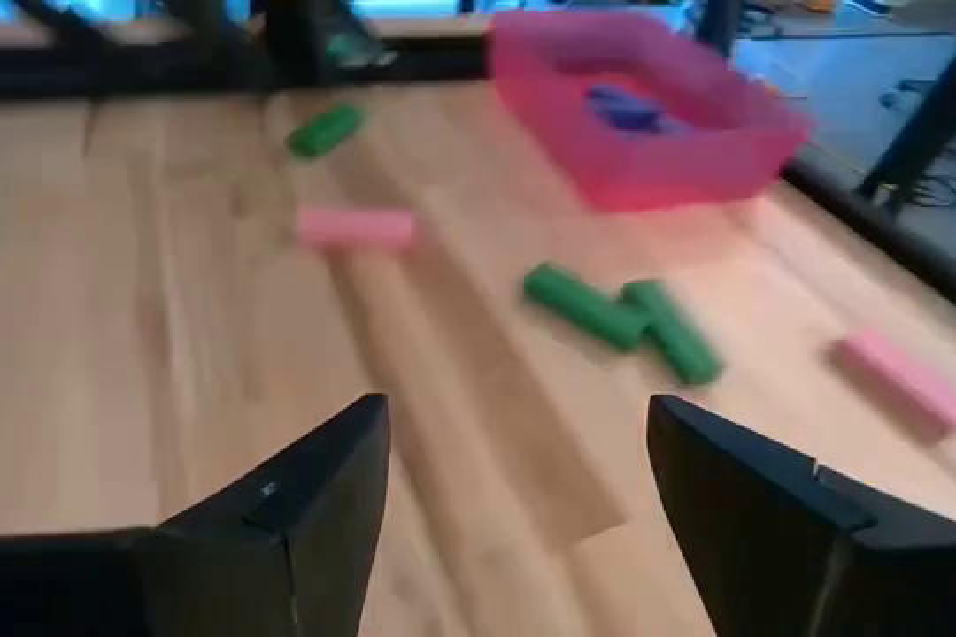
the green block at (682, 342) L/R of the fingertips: Right
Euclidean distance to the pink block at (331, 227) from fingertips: 27.8 cm
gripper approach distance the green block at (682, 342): 20.3 cm
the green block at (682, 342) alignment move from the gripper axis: 10.3 cm to the right, then 7.0 cm down
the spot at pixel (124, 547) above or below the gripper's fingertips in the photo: Below
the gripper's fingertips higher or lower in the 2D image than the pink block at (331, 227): Lower
